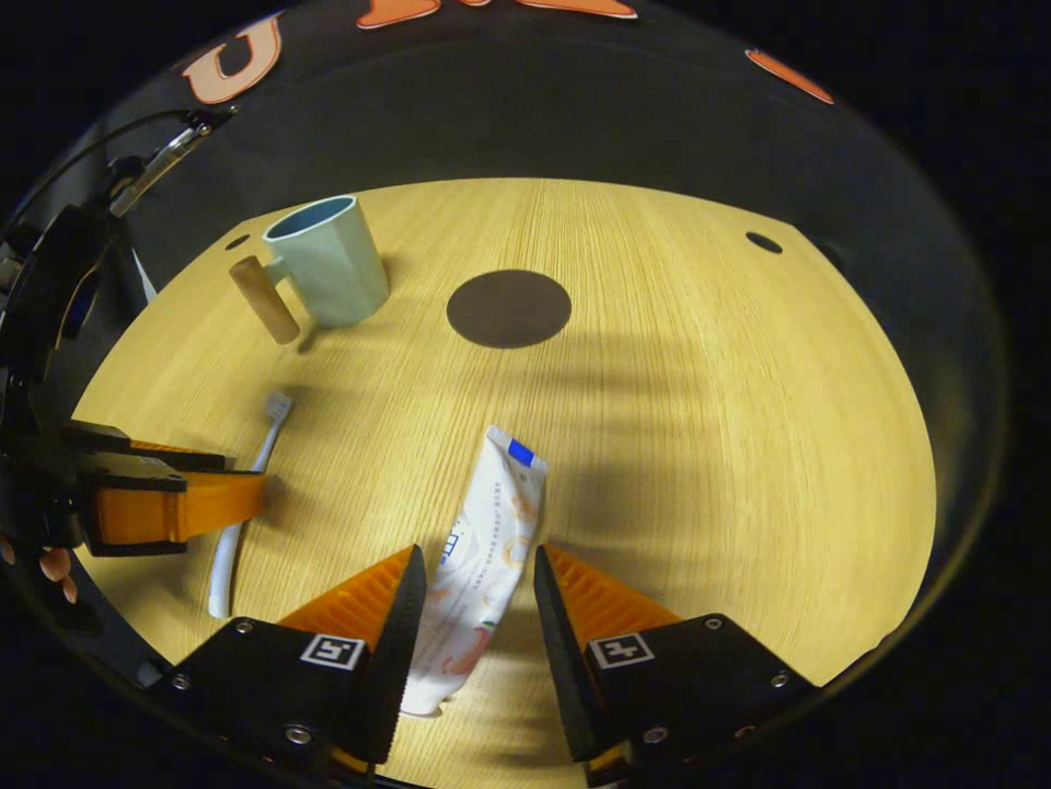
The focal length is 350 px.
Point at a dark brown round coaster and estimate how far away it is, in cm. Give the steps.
Location: (509, 309)
Edges: (447, 309), (572, 309)
Apparent span = 572 − 447 = 125 px
True span ≈ 9.8 cm
Depth = focal length × true span / apparent span = 350 × 9.8 / 125 = 27.4 cm
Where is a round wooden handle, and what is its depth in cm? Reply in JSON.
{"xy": [265, 301], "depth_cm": 20.7}
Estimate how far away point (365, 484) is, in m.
0.197
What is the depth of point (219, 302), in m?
0.360
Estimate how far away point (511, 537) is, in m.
0.152
